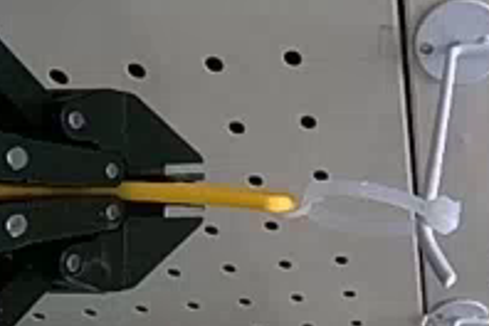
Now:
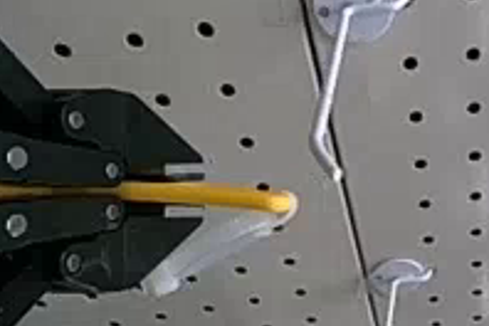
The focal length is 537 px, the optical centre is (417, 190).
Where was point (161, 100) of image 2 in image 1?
[235, 127]
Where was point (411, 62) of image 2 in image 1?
out of view
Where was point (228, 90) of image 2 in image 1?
[308, 122]
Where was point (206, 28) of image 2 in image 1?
[293, 57]
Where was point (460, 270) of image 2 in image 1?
out of view
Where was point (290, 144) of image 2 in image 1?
[367, 181]
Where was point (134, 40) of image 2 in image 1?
[214, 64]
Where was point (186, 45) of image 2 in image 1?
[269, 73]
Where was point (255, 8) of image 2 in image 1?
[350, 40]
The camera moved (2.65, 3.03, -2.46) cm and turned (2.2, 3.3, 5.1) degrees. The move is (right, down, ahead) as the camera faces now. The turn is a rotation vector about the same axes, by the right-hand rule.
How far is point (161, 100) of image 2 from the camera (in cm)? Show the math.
Same point in image 1: (235, 127)
Lens distortion: small
With the camera's turn undone = (235, 127) rotated by (-2.2, -3.3, -5.1) degrees = (196, 165)
Disparity in y = 165 - 100 = 65 px
Pixels from centre = 165 - 190 = -25 px
Depth = (focal length * move down - pixels from centre * move ahead) / disparity = (537 * 3.03 - (-25) * (-2.46)) / 65 = (1627.11 - 61.5) / 65 = 1565.61 / 65 = 24.1 cm
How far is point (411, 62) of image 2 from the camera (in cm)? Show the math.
Same point in image 1: out of view, so can't triangulate
Estimated depth ~ 24.6 cm
